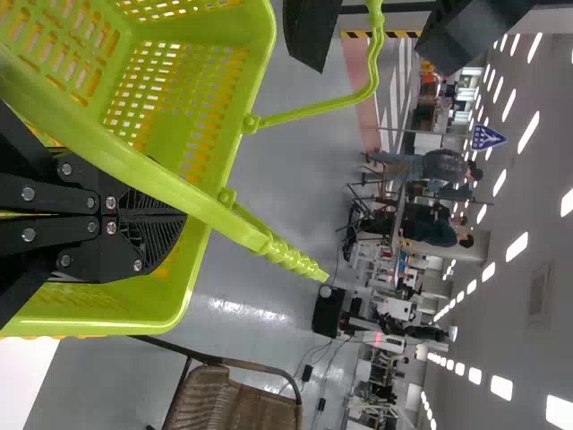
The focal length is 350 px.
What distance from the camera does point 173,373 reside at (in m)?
1.857

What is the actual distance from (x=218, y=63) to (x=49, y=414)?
4.703 ft

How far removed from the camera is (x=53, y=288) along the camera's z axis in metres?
0.272

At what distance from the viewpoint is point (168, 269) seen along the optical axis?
0.338 metres

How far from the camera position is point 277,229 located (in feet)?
9.315

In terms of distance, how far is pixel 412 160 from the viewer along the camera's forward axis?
16.755 ft

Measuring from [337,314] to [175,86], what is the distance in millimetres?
4045

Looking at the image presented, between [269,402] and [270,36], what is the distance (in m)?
1.583

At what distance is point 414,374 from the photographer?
308.87 inches

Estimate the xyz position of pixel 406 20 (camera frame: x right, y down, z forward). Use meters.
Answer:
(0.976, -1.621, 2.934)

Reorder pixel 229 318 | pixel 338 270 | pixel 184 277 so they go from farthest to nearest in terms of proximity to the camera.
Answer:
pixel 338 270 > pixel 229 318 > pixel 184 277

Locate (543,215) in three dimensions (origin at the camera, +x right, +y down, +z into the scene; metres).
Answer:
(3.551, 0.035, 4.899)

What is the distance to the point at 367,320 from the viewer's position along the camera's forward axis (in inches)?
166.38

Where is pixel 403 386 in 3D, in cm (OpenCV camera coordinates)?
(249.4, 384.7, 774.6)

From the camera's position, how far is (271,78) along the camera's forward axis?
2453mm

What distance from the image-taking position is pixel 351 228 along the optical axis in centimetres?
515.8

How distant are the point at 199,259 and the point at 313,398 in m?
5.298

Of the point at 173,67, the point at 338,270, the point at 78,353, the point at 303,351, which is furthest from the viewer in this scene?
the point at 338,270

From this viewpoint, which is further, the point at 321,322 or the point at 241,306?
the point at 321,322

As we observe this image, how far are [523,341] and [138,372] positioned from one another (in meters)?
5.065

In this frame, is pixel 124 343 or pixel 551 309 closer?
pixel 124 343

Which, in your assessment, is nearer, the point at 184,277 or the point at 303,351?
the point at 184,277

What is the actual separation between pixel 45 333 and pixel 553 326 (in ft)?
16.746
